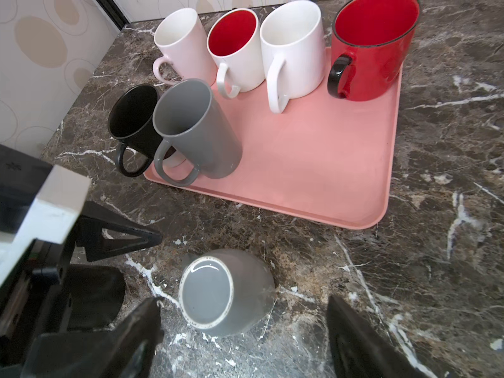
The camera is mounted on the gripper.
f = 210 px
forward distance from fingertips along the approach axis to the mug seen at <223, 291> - 5.7 cm
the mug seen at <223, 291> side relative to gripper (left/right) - left
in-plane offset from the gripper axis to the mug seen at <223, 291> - 1.4 cm left, 6.2 cm down
